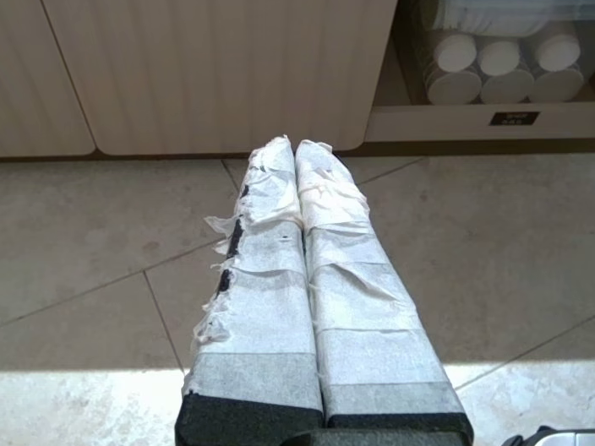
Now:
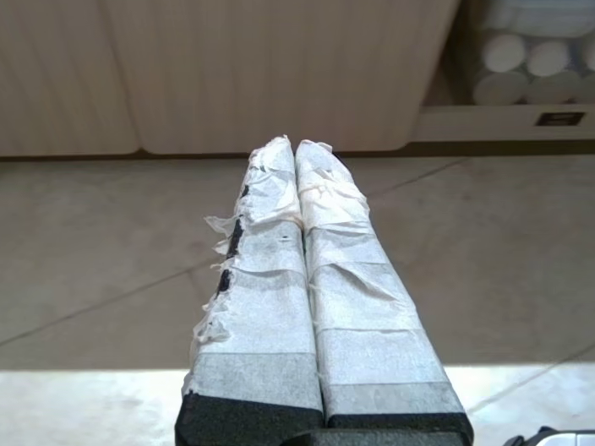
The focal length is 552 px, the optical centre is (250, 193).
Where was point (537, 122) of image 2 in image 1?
[492, 122]
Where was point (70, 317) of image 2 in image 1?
[23, 317]
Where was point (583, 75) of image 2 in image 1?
[536, 74]
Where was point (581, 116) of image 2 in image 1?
[536, 115]
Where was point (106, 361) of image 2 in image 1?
[57, 361]
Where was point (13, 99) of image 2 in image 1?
out of view
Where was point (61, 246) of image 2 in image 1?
[17, 247]
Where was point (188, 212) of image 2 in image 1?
[144, 213]
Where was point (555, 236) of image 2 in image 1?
[509, 235]
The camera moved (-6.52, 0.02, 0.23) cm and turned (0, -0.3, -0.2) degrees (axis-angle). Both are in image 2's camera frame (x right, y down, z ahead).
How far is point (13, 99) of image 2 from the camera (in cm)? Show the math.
In image 1: out of view, so can't triangulate
Estimated depth ≈ 77.4 cm
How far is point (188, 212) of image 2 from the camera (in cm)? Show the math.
In image 1: (144, 213)
Lens distortion: small
With the camera's turn undone = (144, 213) rotated by (0, 0.3, 0.2) degrees = (147, 213)
Shift in x = 147 - 188 = -41 px
Pixels from centre = 147 - 250 = -103 px
Depth = (focal length * move right - pixels from centre * move ahead) / shift = (552 * (-6.52) - (-103) * 0.23) / (-41) = (-3599.04 - (-23.69)) / (-41) = -3575.35 / (-41) = 87.2 cm
